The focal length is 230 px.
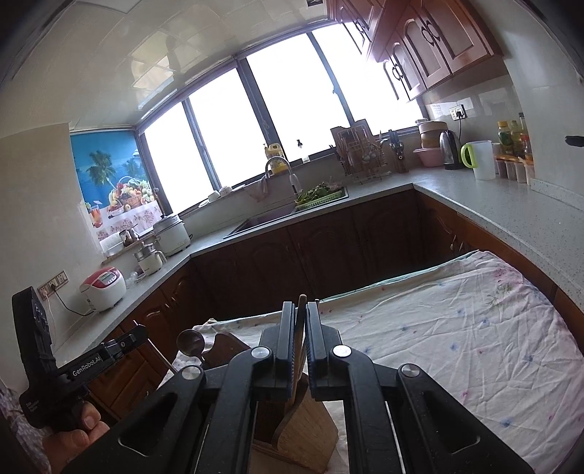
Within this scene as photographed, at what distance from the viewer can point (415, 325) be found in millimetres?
321

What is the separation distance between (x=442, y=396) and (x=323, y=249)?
3.861 ft

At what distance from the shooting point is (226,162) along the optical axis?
1.867m

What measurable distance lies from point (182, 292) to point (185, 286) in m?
0.059

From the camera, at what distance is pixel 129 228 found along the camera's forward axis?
1580 millimetres

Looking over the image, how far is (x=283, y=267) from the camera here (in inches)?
51.41

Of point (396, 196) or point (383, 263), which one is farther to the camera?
point (383, 263)

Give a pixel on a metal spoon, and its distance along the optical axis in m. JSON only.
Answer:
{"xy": [190, 343], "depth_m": 0.221}

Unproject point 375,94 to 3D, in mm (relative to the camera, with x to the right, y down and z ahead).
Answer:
(628, -1250, 1413)

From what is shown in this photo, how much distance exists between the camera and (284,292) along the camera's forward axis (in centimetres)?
138.2

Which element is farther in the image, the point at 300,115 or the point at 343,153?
the point at 300,115

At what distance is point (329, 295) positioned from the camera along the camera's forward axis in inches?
52.69

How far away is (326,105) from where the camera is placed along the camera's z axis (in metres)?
1.527

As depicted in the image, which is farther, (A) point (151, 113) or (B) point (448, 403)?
(A) point (151, 113)

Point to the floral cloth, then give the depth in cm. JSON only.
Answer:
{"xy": [456, 328], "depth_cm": 27.2}

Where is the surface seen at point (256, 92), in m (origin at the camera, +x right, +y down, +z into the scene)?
(-0.342, -1.343, 1.553)

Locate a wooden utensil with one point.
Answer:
(299, 328)

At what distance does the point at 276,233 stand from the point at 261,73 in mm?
1471

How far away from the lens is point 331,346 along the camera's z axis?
0.084 m

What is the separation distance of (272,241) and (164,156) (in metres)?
1.679
